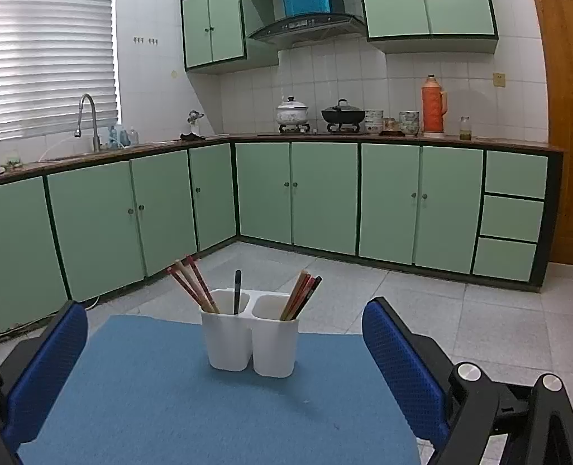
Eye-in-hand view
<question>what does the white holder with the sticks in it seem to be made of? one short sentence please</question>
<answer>it seems to be made of white plastic.</answer>
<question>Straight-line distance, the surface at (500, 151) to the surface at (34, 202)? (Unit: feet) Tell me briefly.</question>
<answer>Roughly 7.6 feet in a straight line.</answer>
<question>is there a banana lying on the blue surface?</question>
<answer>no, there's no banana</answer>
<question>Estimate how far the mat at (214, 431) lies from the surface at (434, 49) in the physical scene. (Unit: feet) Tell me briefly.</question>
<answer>Looks like 7.7 feet.</answer>
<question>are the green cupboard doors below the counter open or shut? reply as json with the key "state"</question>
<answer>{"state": "shut"}</answer>
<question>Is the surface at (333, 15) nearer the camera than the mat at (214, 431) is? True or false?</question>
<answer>false</answer>
